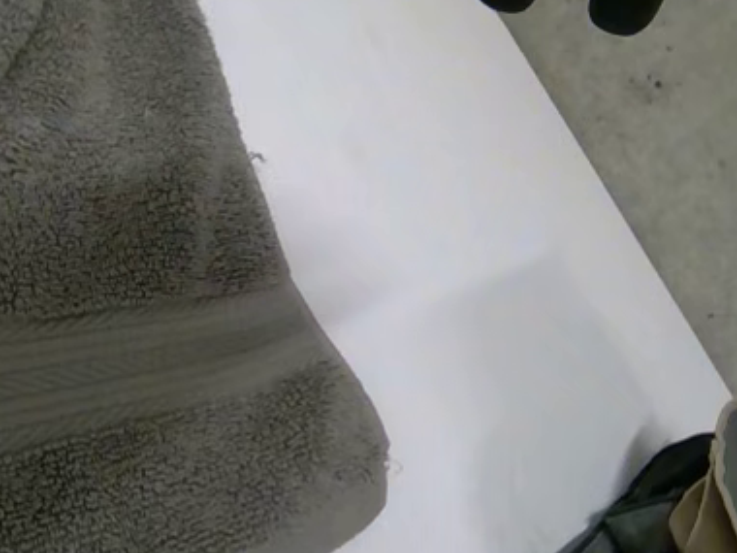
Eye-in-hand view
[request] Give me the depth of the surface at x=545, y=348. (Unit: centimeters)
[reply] Around 45.3 cm.
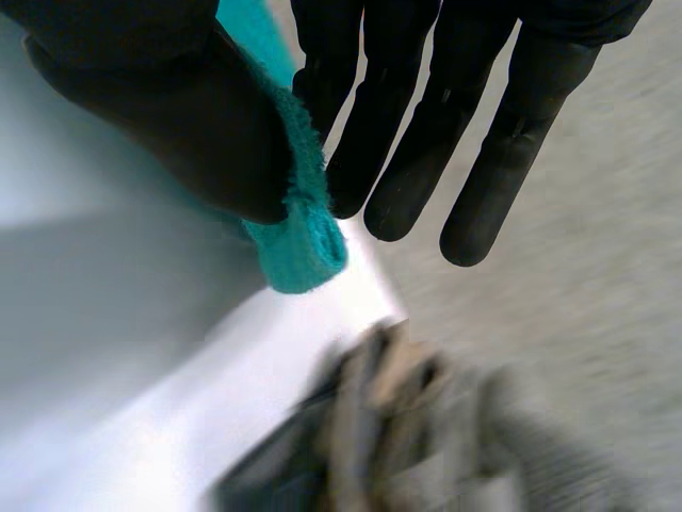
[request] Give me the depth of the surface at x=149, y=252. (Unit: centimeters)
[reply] Around 25.6 cm.
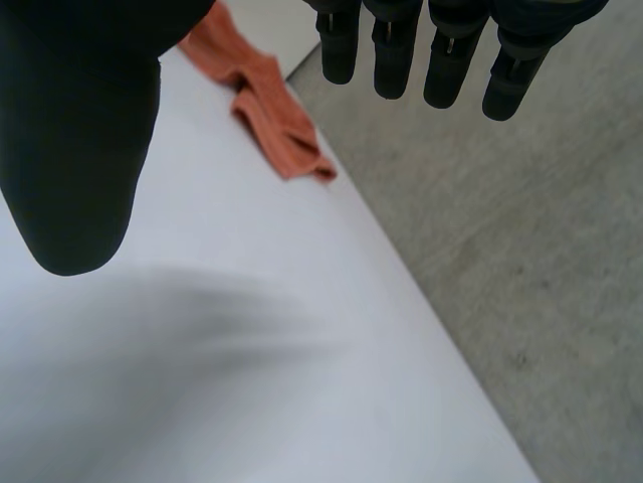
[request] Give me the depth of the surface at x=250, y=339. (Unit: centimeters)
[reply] Around 27.7 cm.
